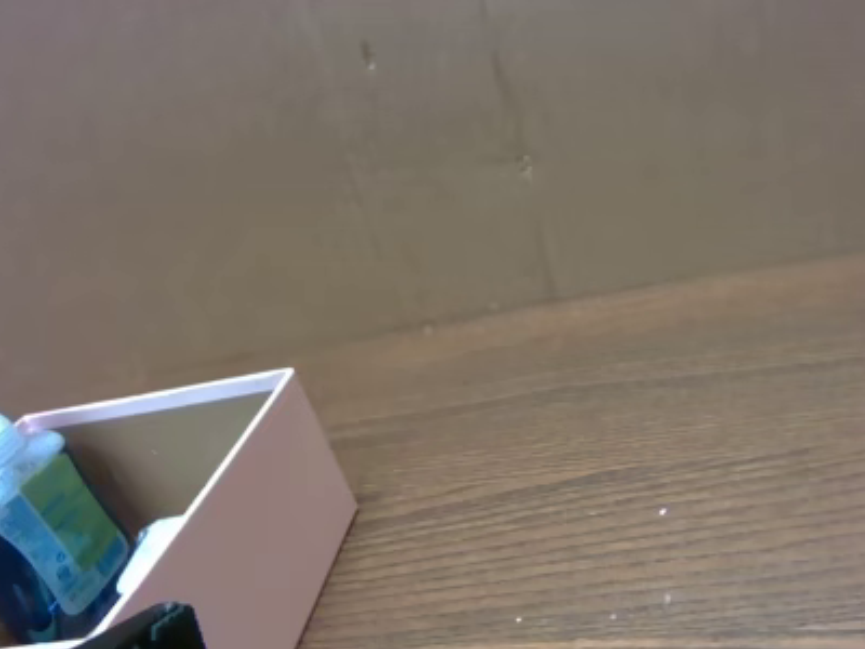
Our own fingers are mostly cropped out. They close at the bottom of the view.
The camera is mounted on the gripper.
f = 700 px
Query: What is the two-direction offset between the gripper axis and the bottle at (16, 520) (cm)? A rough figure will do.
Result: left: 26 centimetres; down: 14 centimetres
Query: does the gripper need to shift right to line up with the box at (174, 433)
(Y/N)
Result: N
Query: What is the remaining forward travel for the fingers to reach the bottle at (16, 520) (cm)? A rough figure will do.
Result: approx. 22 centimetres
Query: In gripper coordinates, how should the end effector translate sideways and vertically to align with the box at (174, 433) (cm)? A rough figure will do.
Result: left: 21 centimetres; down: 13 centimetres
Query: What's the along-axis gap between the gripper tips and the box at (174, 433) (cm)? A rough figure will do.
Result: approx. 30 centimetres
